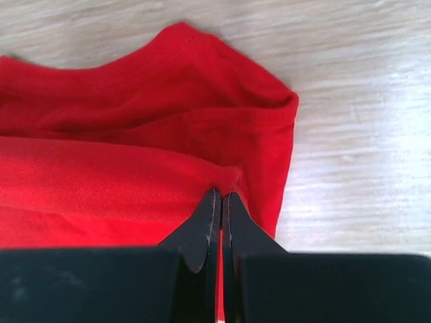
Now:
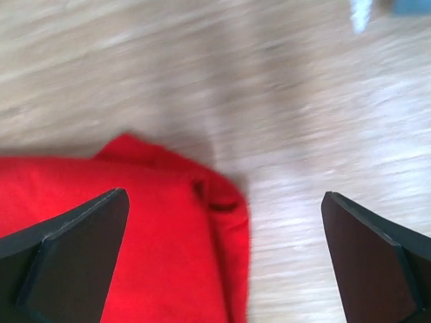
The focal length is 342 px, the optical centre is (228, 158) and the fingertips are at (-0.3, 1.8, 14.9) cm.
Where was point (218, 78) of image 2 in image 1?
out of view
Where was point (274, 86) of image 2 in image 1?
out of view
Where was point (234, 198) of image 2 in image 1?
[289, 95]
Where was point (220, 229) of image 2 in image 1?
[266, 131]
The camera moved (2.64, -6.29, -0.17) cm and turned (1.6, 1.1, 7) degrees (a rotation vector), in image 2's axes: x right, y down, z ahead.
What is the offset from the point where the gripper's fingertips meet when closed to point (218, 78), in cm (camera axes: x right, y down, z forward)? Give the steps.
Match in image 1: out of view, so can't triangulate
Estimated depth ≈ 19.8 cm
Right of the camera = (x - centre x) × depth / focal length = (218 - 228) × 19.8 / 342 = -0.6 cm
Down from the camera = (y - centre y) × depth / focal length = (78 - 158) × 19.8 / 342 = -4.6 cm
From the fingertips = (right, down, depth) - fingertips = (-0.6, -4.6, 19.8) - (-0.3, 1.8, 14.9) = (-0.3, -6.4, 4.9) cm
Would the fingertips close on that exact spot? no
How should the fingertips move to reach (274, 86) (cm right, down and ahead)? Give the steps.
Match in image 1: out of view, so can't triangulate
Estimated depth ≈ 19.4 cm
Right of the camera = (x - centre x) × depth / focal length = (274 - 228) × 19.4 / 342 = 2.6 cm
Down from the camera = (y - centre y) × depth / focal length = (86 - 158) × 19.4 / 342 = -4.1 cm
From the fingertips = (right, down, depth) - fingertips = (2.6, -4.1, 19.4) - (-0.3, 1.8, 14.9) = (2.9, -5.9, 4.5) cm
Would the fingertips close on that exact spot? no
